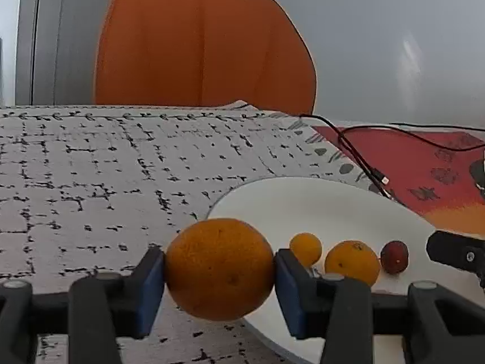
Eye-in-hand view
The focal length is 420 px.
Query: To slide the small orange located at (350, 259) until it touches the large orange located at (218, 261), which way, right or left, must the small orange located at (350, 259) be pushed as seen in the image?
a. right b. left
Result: b. left
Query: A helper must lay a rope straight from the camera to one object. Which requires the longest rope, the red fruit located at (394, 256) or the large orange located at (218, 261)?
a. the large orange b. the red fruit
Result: b. the red fruit
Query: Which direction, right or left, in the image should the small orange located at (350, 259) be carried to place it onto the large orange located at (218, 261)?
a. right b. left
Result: b. left
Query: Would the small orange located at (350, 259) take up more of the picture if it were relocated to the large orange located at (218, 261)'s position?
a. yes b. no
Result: a. yes
